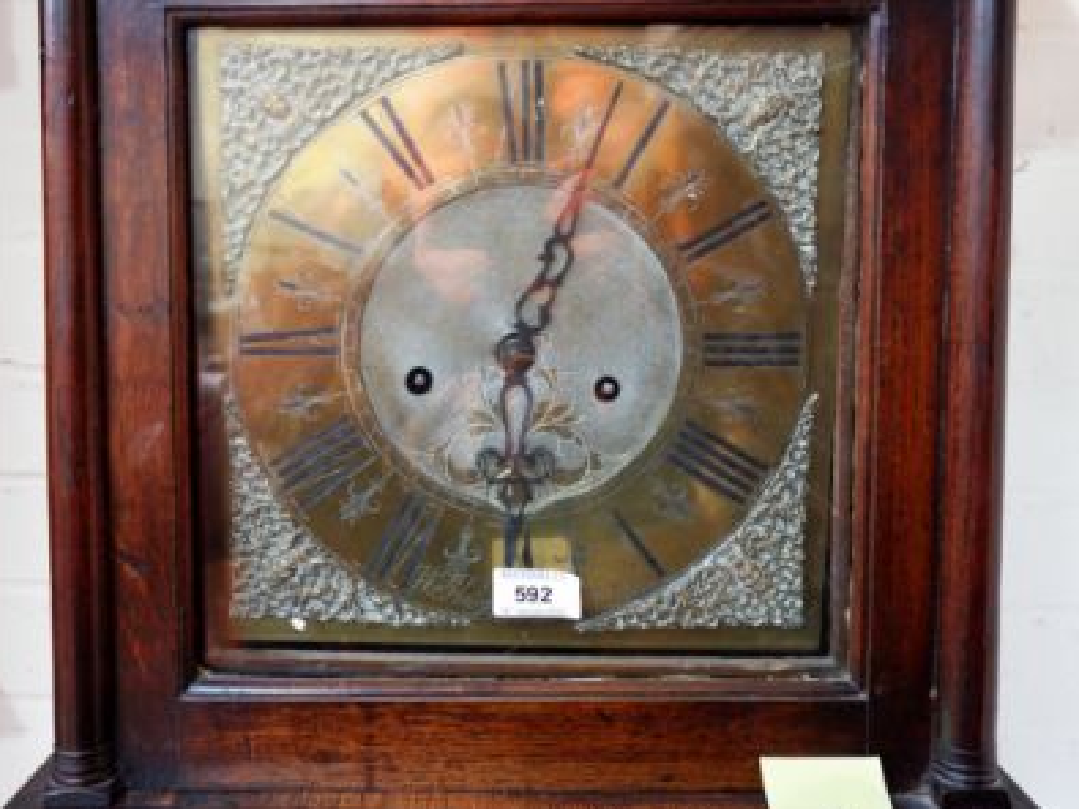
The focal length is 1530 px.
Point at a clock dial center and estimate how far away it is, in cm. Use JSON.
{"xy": [484, 348], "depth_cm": 72.0}
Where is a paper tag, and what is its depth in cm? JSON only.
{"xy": [536, 594], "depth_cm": 72.7}
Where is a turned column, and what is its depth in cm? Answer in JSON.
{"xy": [72, 359], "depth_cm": 69.9}
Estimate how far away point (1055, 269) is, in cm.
86.5
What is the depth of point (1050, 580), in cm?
87.5
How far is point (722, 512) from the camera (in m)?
0.726
